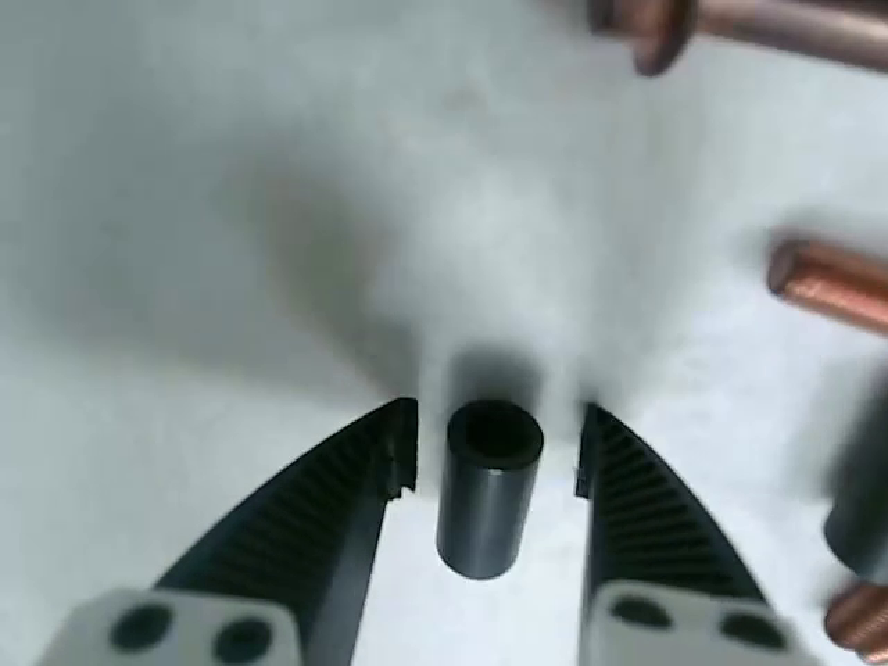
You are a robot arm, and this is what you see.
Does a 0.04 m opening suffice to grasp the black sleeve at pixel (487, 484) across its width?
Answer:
Yep.
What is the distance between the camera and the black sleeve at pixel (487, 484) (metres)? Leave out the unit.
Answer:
0.121
